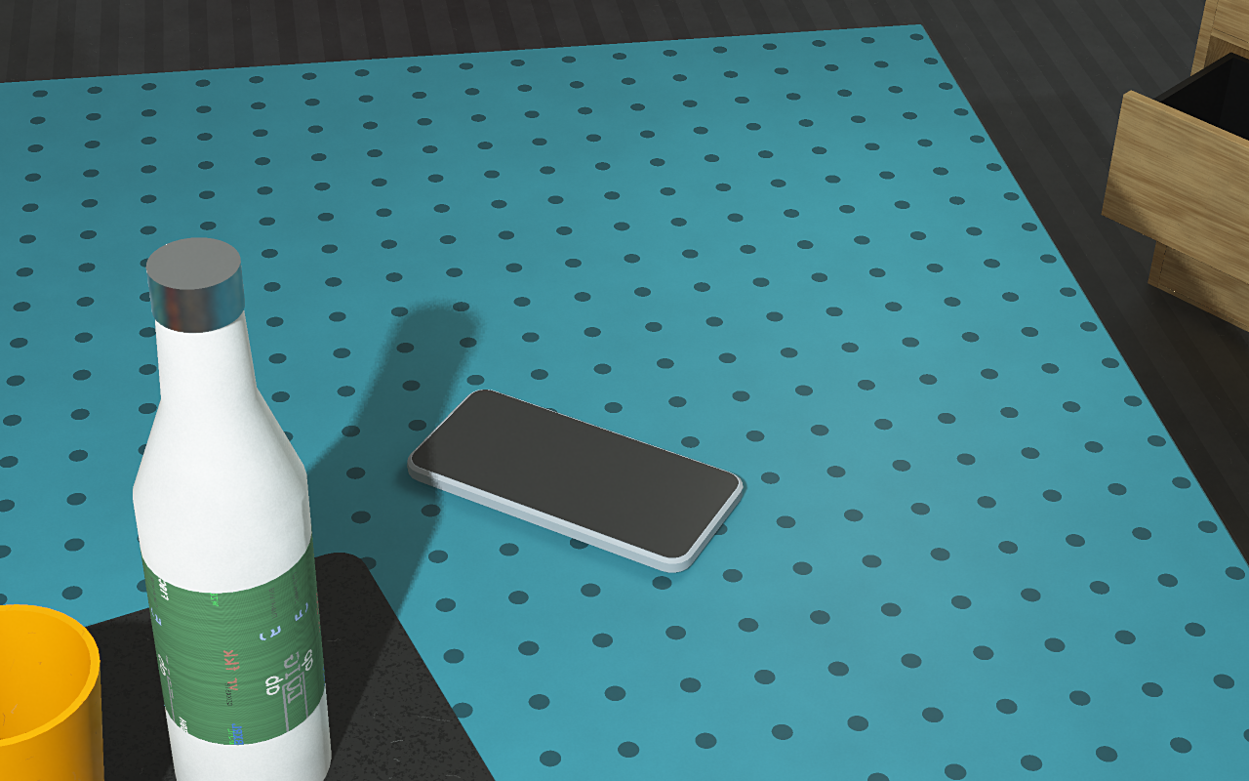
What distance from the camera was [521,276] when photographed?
1094mm

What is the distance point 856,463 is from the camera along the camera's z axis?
3.212 ft

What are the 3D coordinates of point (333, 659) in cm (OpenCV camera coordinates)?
(-11.9, 11.0, 87.0)

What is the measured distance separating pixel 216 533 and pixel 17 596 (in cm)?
21.8

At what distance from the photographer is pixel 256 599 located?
73.8cm

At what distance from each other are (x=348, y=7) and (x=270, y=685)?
213.8 cm

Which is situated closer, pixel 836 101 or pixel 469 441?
pixel 469 441

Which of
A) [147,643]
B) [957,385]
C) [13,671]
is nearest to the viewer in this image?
[13,671]

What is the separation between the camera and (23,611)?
0.739 metres

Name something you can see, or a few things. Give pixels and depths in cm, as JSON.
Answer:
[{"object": "phone", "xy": [578, 479], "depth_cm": 95.2}]

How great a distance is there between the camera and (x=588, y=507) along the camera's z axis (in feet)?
3.075

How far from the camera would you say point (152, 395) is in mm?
1008

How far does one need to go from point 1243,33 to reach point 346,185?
1226 millimetres

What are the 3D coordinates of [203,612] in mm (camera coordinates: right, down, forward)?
(-146, 77, 738)

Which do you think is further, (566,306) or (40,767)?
(566,306)

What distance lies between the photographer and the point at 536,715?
0.848m

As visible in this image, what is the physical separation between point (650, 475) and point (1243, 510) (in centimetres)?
121.6

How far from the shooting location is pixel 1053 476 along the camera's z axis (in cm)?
97.4
